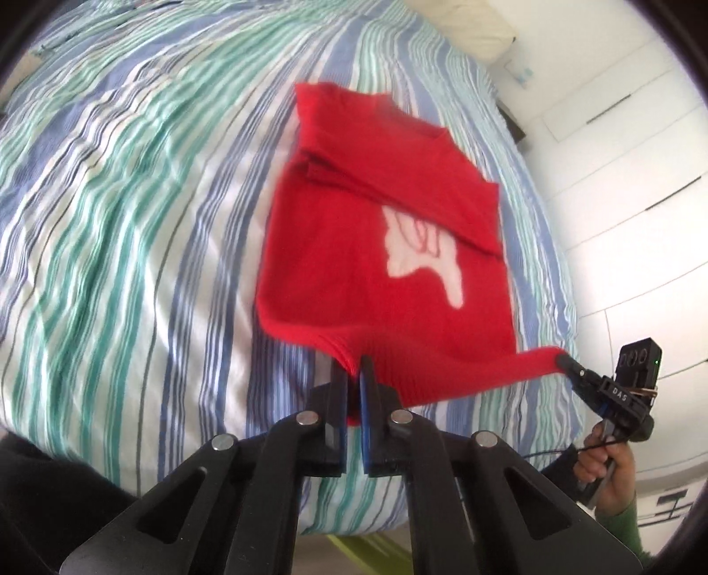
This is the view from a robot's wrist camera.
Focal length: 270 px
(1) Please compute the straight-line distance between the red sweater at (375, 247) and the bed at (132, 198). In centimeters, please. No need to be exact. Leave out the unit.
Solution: 22
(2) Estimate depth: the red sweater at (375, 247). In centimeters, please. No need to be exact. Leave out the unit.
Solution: 26
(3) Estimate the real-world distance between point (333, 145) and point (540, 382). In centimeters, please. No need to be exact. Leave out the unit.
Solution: 48
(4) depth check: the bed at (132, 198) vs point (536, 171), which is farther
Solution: point (536, 171)
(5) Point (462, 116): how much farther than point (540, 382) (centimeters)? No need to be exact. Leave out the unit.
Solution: 21
